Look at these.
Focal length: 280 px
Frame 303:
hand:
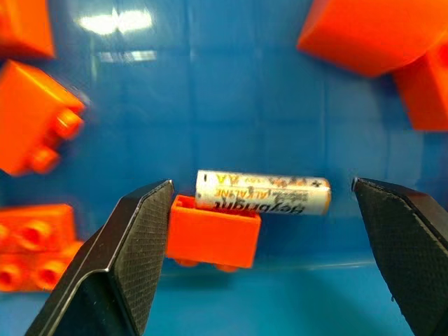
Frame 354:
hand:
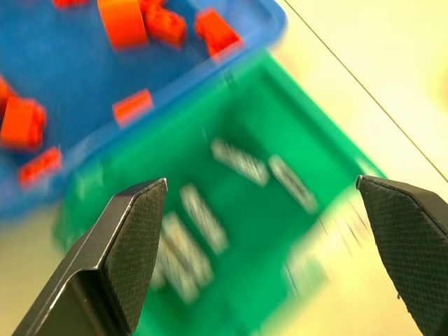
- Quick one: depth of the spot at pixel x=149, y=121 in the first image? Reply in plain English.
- The spot at pixel x=149, y=121 in the first image sits 4.1 inches from the camera.
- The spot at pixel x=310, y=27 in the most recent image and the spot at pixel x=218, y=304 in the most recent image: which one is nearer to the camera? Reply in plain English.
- Comparing the spot at pixel x=310, y=27 in the most recent image with the spot at pixel x=218, y=304 in the most recent image, the nearer to the camera is the spot at pixel x=218, y=304 in the most recent image.
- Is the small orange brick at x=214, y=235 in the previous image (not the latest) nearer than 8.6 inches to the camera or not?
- Yes.
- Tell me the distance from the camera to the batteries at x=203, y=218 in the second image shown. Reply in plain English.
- The batteries at x=203, y=218 in the second image shown sits 8.0 inches from the camera.
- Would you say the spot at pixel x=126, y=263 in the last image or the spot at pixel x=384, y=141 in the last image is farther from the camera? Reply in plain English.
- In terms of distance to the camera, between the spot at pixel x=126, y=263 in the last image and the spot at pixel x=384, y=141 in the last image the larger belongs to the spot at pixel x=384, y=141 in the last image.
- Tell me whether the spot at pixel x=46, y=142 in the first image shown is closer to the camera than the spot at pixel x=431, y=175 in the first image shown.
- Yes.
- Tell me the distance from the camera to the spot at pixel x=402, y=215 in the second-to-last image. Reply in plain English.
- The estimated depth of the spot at pixel x=402, y=215 in the second-to-last image from the camera is 2.8 inches.
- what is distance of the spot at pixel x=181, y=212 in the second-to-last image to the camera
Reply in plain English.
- The camera depth at the spot at pixel x=181, y=212 in the second-to-last image is 3.7 inches.
